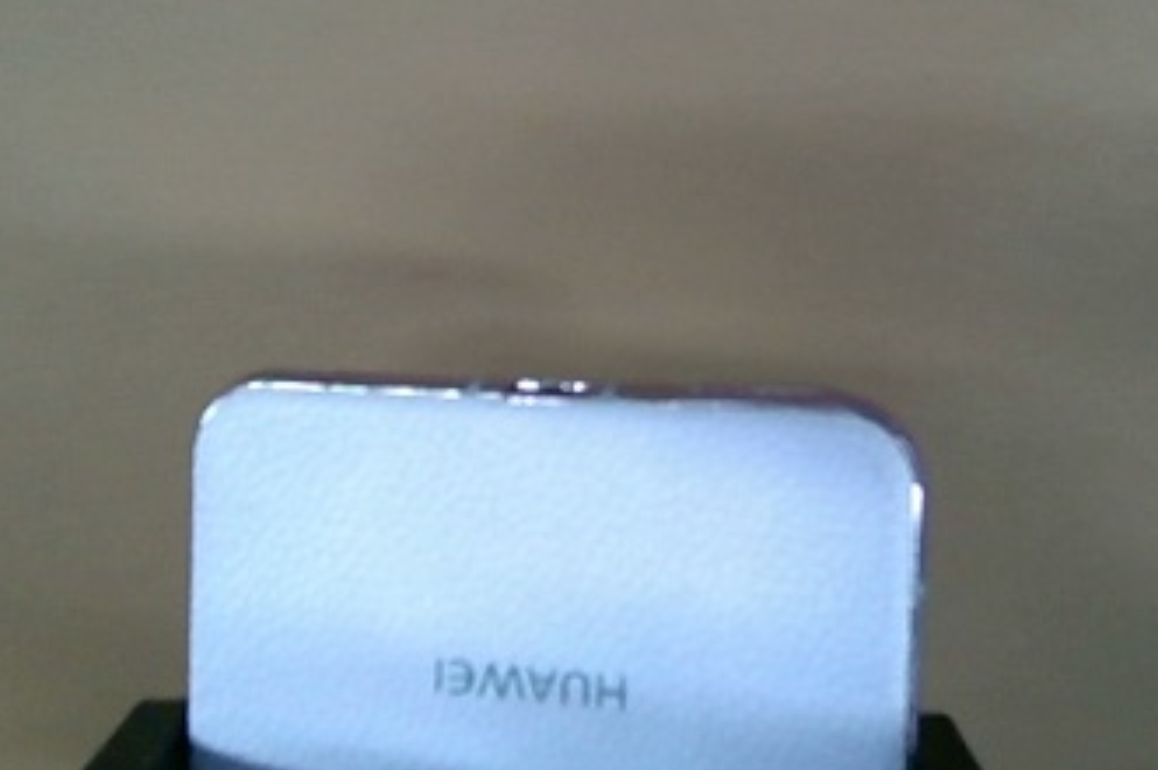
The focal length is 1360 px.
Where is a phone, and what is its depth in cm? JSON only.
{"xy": [551, 652], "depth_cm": 13.6}
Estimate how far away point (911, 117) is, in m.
0.21
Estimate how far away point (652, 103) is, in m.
0.21
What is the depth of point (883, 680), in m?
0.13
